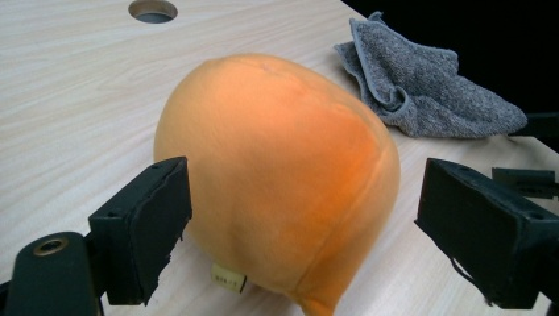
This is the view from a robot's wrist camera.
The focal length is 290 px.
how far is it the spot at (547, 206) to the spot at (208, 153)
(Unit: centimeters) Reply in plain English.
My estimate is 31.7 centimetres.
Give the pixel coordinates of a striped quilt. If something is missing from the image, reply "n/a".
n/a
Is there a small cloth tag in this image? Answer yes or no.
yes
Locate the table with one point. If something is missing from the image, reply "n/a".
(65, 99)
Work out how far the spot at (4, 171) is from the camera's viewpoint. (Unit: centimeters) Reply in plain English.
Roughly 18.1 centimetres from the viewpoint.
